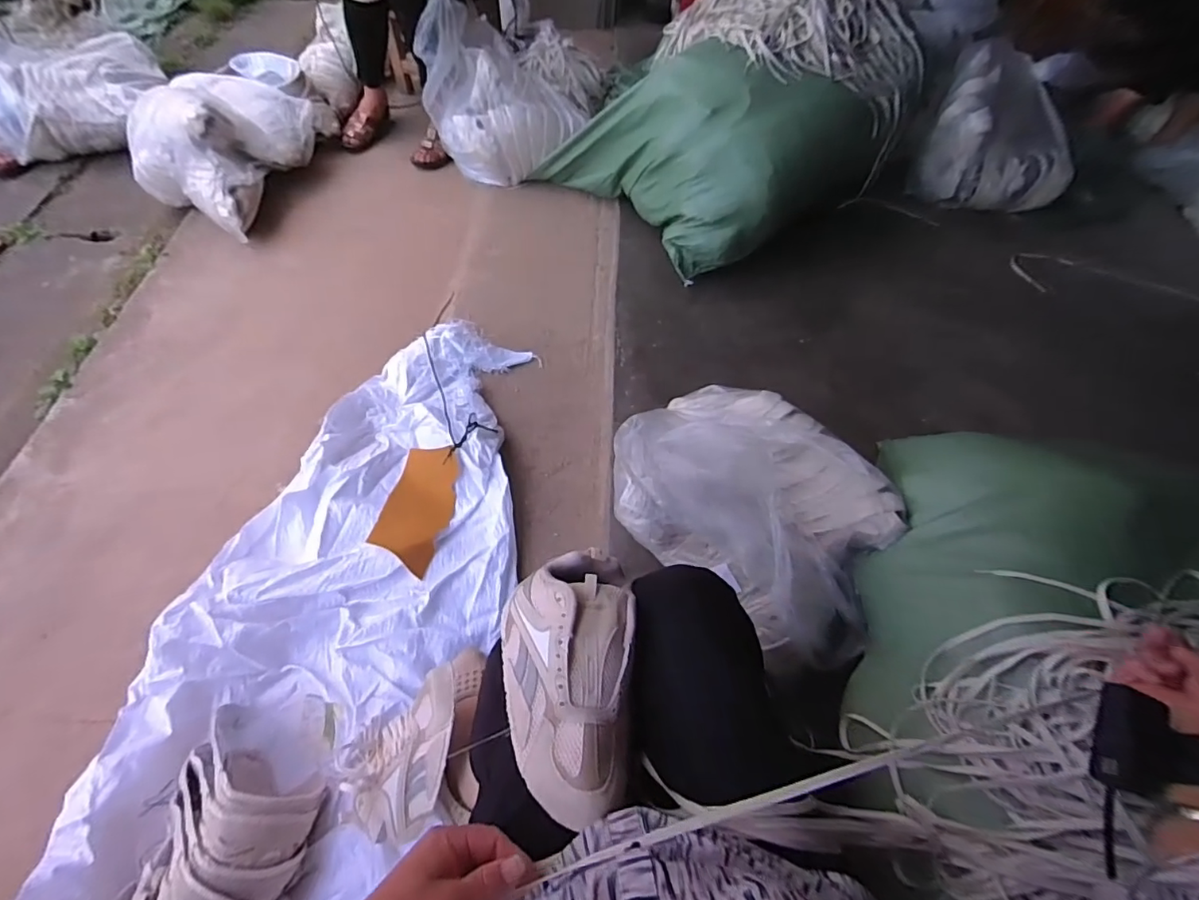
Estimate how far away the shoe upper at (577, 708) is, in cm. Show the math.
Edges: (573, 552), (573, 832)
Actual size ~ 25.8 cm
Size in the image = 832 - 552 = 280 px
Focal length ~ 520 px
Distance from the camera = focal length * actual size / size in the image = 520 * 25.8 / 280 = 47.9 cm
